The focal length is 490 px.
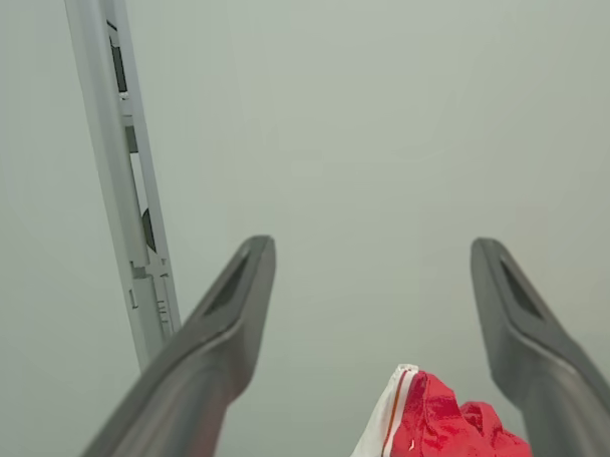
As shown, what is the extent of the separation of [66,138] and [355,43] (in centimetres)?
47.3

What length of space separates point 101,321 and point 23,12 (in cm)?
48.8

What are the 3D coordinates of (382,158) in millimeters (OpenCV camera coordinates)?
(116, -103, 712)

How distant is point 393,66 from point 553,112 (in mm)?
224

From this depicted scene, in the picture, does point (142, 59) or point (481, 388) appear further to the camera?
point (142, 59)

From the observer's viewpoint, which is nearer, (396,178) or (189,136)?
(396,178)

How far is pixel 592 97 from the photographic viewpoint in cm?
59.1

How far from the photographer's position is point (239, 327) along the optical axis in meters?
0.08

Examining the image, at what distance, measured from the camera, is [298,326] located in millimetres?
840

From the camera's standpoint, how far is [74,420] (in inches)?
31.24

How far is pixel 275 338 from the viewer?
85.4 cm

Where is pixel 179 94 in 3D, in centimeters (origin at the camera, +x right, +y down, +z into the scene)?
(-20.4, -22.1, 82.4)

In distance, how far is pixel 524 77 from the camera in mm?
616

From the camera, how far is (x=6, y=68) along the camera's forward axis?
73.4 cm

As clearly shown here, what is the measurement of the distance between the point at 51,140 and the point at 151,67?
0.640ft

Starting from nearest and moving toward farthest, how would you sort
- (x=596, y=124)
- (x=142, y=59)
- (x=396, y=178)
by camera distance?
1. (x=596, y=124)
2. (x=396, y=178)
3. (x=142, y=59)

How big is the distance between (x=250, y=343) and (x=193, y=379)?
16mm

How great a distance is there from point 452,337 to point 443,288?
81 mm

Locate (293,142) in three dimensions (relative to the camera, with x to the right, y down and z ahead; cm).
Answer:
(-1.5, -13.3, 75.9)

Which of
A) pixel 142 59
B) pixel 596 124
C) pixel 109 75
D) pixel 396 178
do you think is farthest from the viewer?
pixel 142 59

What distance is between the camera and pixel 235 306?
0.279ft

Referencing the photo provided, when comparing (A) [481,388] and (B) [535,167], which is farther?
(A) [481,388]

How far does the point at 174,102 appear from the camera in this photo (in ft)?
2.73
